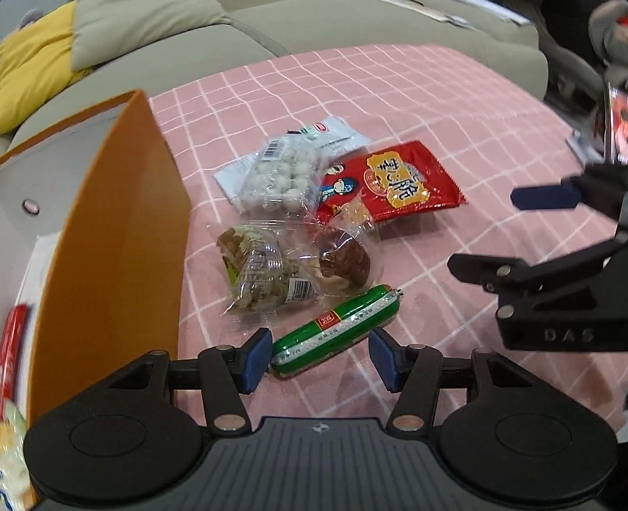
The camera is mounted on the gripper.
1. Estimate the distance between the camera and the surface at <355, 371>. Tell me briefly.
That's 17.0 centimetres.
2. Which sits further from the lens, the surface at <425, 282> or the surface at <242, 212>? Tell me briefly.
The surface at <242, 212> lies farther out.
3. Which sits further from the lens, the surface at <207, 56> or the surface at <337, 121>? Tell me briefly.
That would be the surface at <207, 56>.
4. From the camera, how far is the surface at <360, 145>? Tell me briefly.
I'd say 26.9 centimetres.
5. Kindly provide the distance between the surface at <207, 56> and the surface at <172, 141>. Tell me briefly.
Estimated: 30.6 centimetres.
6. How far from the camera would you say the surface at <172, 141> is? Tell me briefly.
The depth is 30.4 centimetres.
